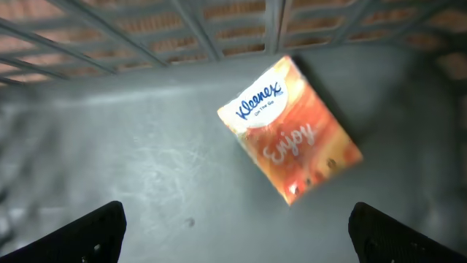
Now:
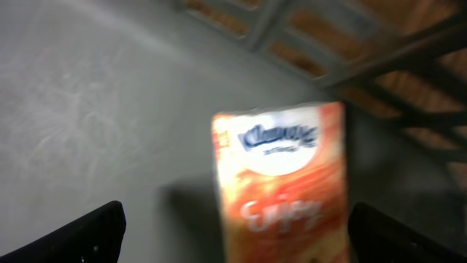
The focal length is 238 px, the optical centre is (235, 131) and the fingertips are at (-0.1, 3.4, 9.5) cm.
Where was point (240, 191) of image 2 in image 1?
[255, 144]
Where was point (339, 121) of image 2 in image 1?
[291, 66]
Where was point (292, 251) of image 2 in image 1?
[309, 162]
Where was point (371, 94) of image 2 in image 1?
[302, 38]
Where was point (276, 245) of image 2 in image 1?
[297, 164]
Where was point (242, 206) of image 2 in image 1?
[262, 152]
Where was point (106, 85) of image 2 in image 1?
[157, 131]
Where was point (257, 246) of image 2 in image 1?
[287, 170]
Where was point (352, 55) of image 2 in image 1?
[264, 29]
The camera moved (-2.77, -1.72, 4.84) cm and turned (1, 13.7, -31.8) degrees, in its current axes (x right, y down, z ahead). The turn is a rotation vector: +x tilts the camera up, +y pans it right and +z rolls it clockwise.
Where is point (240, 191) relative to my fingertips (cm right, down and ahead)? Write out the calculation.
Same point in image 1: (255, 144)
Lens distortion: small
Without the rotation = (255, 144) rotated by (-1, -13.7, 31.8) degrees = (189, 141)
Disparity in x = 189 - 240 = -51 px
Pixels from centre = 189 - 235 = -46 px
Depth = (focal length × move right - pixels from centre × move ahead) / disparity = (238 × (-2.77) - (-46) × 4.84) / (-51) = (-659.26 - (-222.64)) / (-51) = -436.62 / (-51) = 8.6 cm
Right of the camera = (x - centre x) × depth / focal length = (240 - 235) × 8.6 / 238 = 0.2 cm
Down from the camera = (y - centre y) × depth / focal length = (191 - 131) × 8.6 / 238 = 2.2 cm
From the fingertips = (right, down, depth) - fingertips = (0.2, 2.2, 8.6) - (-0.1, 3.4, 9.5) = (0.3, -1.2, -0.9) cm
Is that point where the fingertips would close? maybe
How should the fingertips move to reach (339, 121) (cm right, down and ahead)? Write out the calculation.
Same point in image 1: (291, 66)
Lens distortion: small
Without the rotation = (291, 66) rotated by (-1, -13.7, 31.8) degrees = (259, 95)
Disparity in x = 259 - 339 = -80 px
Pixels from centre = 259 - 235 = 24 px
Depth = (focal length × move right - pixels from centre × move ahead) / disparity = (238 × (-2.77) - 24 × 4.84) / (-80) = (-659.26 - 116.16) / (-80) = -775.42 / (-80) = 9.7 cm
Right of the camera = (x - centre x) × depth / focal length = (339 - 235) × 9.7 / 238 = 4.2 cm
Down from the camera = (y - centre y) × depth / focal length = (121 - 131) × 9.7 / 238 = -0.4 cm
From the fingertips = (right, down, depth) - fingertips = (4.2, -0.4, 9.7) - (-0.1, 3.4, 9.5) = (4.3, -3.8, 0.2) cm
Is that point where the fingertips would close? no
